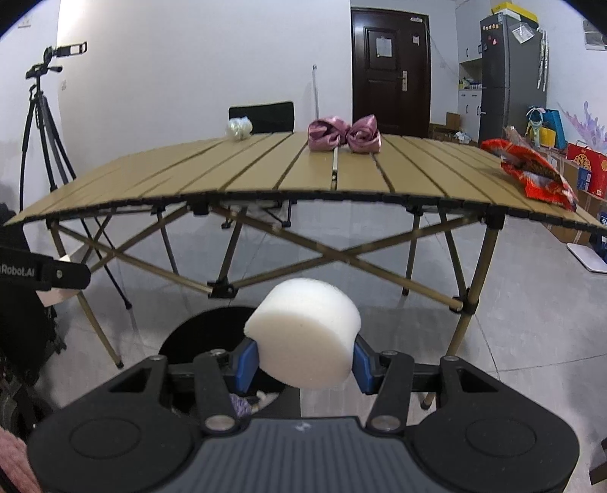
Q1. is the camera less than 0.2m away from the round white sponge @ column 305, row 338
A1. Yes

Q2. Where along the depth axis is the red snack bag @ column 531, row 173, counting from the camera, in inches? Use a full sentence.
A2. Measured from the camera, the red snack bag @ column 531, row 173 is 11.0in away.

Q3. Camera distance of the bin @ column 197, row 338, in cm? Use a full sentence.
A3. The bin @ column 197, row 338 appears at a camera distance of 45.9cm.

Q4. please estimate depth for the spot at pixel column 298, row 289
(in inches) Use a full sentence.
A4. The camera is separated from the spot at pixel column 298, row 289 by 5.0in.

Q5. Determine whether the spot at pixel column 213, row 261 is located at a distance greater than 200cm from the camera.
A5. No

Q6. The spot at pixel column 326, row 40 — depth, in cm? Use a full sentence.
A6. The distance from the camera to the spot at pixel column 326, row 40 is 138.9cm.

